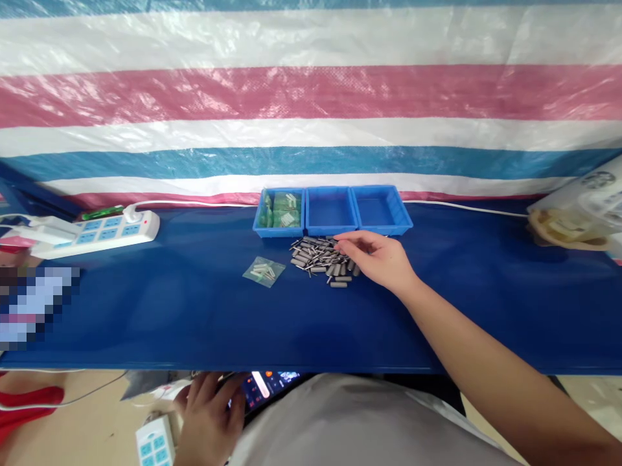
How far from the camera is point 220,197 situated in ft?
1.544

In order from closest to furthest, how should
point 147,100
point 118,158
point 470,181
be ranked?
point 147,100
point 118,158
point 470,181

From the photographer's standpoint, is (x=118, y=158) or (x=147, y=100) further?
(x=118, y=158)

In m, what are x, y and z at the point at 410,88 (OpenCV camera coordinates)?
(0.137, -0.265, 0.285)

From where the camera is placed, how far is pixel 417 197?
0.489 metres

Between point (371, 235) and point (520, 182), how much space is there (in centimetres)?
38.8

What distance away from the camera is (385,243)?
0.288 metres

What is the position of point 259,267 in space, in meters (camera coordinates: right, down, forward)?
(-0.096, 0.086, 0.377)

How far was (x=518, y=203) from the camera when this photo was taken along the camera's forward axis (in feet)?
1.621

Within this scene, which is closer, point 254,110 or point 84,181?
point 254,110

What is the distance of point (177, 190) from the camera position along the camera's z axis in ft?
1.457

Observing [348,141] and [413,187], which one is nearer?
[348,141]

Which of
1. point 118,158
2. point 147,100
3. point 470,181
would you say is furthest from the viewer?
point 470,181

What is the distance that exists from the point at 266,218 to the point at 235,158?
0.161 meters

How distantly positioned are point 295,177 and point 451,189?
34.2cm

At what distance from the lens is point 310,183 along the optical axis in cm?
44.4

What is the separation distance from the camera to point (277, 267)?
14.85 inches

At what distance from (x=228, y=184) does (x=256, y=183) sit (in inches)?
2.41

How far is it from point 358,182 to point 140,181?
46.2cm

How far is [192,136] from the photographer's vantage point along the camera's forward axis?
33.3 centimetres

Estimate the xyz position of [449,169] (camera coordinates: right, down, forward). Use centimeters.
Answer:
(26.7, -16.4, 40.4)

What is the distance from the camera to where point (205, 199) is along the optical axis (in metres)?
0.471

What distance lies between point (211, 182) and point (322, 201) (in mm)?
249
